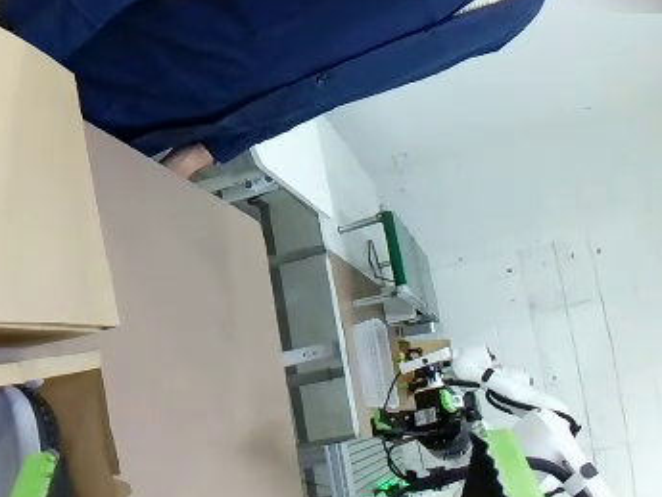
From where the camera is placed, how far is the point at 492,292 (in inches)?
139.64

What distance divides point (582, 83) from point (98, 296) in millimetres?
3332

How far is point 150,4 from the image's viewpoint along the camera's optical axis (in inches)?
29.29

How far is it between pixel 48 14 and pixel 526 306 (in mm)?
3160

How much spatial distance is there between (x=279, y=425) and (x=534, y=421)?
1.354 ft

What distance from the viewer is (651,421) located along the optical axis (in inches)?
127.24

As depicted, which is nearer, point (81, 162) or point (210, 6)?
point (81, 162)

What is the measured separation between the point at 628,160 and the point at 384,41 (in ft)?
10.229

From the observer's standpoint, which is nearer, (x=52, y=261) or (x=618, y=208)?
(x=52, y=261)

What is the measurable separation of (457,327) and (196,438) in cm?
283.6

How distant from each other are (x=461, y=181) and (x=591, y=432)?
1.481m

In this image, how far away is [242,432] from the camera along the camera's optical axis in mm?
985

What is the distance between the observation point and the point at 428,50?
842mm

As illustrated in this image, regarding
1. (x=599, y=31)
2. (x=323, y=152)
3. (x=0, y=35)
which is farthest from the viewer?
(x=599, y=31)

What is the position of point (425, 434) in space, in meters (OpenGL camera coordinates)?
(0.131, -0.250, -0.917)

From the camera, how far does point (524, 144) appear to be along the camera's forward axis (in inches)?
144.06

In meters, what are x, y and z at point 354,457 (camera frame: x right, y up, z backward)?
(0.080, -0.638, -2.071)

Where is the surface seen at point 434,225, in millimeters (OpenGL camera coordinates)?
(556, 124, -3693)

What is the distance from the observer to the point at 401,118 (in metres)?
3.568

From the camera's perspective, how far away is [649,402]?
10.667 feet

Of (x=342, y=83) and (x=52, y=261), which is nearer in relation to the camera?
(x=52, y=261)

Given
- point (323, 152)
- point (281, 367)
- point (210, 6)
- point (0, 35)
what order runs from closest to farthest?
point (0, 35), point (210, 6), point (281, 367), point (323, 152)

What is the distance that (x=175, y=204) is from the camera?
946 mm
